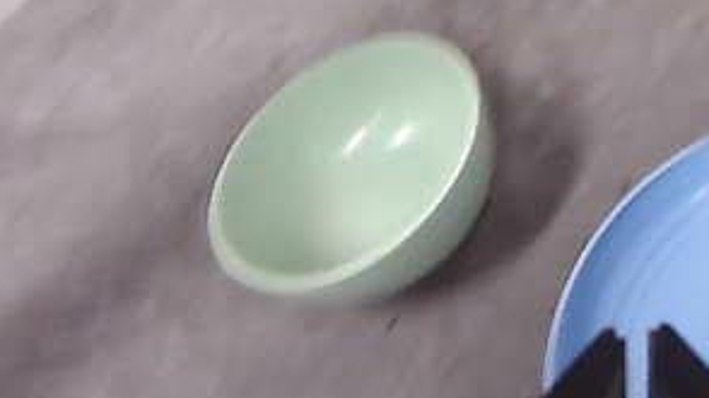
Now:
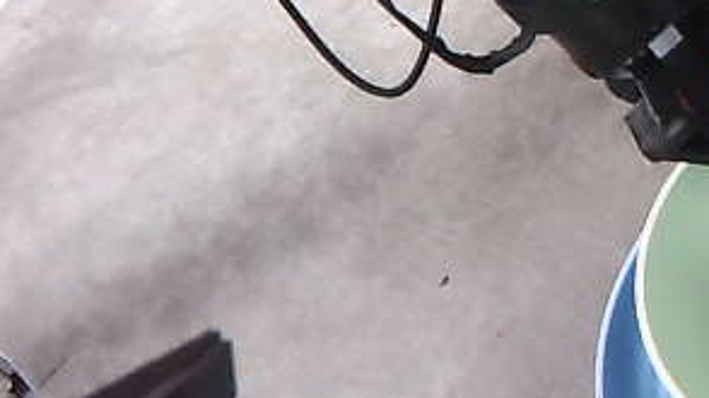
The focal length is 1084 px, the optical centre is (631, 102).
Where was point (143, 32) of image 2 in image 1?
[72, 112]
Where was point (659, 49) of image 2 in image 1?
moved
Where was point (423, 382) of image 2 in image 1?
out of view
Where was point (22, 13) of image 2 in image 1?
out of view
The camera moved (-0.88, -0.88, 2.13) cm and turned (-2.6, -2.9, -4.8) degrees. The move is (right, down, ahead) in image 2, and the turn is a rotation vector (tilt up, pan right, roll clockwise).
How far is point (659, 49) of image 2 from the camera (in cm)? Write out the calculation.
Same point in image 1: it moved, so can't triangulate
Estimated depth: about 32.7 cm
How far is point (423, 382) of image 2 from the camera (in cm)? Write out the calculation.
Same point in image 1: out of view, so can't triangulate
Estimated depth: about 44.6 cm
